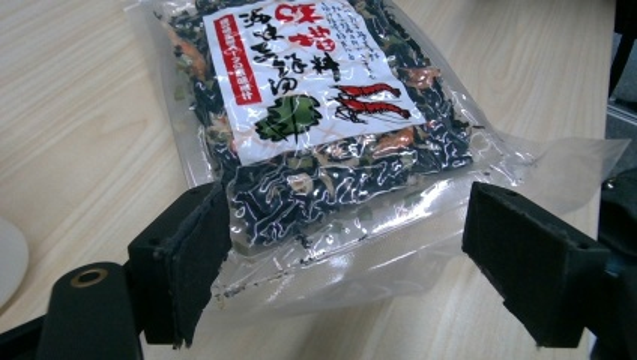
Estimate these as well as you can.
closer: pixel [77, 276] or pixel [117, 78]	Pixel [77, 276]
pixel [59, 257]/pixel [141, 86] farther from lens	Pixel [141, 86]
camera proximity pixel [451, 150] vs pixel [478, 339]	Pixel [478, 339]
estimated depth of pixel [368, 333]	5.4 inches
